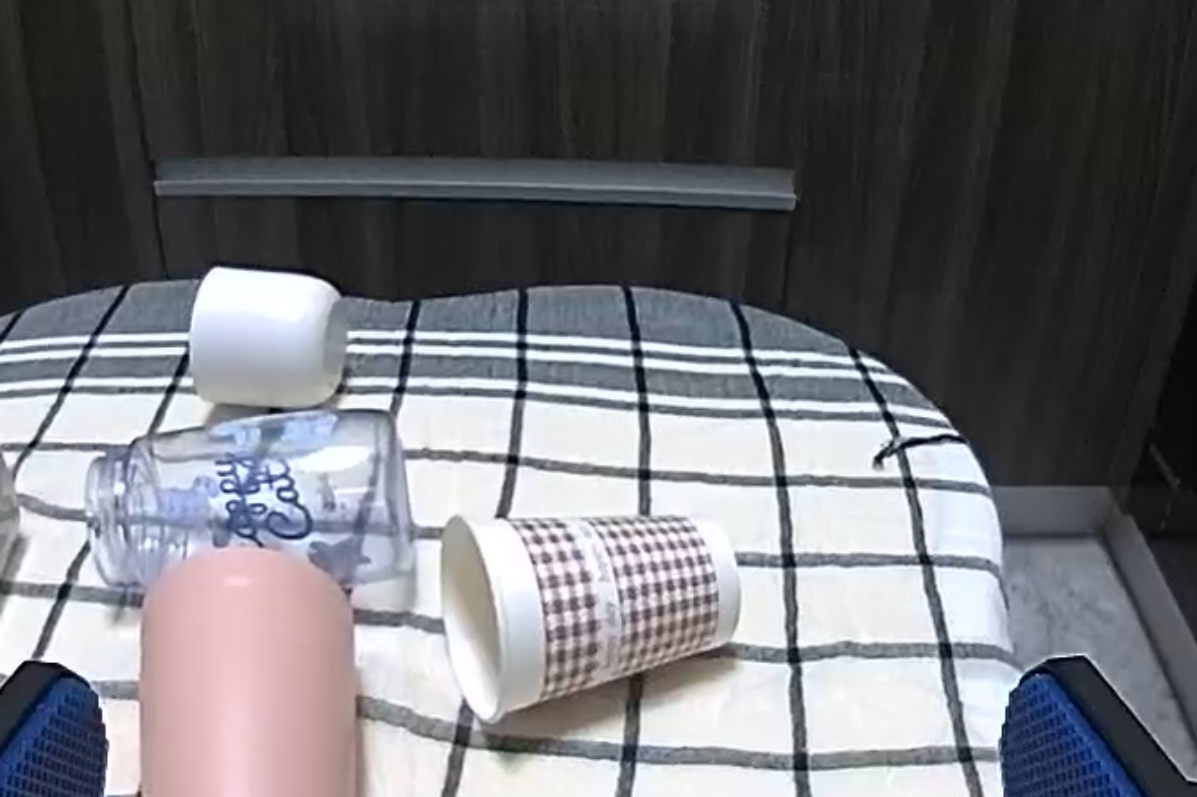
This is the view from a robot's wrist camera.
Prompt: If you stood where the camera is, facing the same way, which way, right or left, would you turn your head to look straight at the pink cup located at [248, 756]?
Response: left

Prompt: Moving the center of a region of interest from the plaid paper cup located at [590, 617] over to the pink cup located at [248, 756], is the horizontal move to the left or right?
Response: left

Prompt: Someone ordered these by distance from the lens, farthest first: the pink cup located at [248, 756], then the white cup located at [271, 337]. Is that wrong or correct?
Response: wrong

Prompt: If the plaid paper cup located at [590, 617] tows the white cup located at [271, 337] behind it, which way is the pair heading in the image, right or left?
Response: right

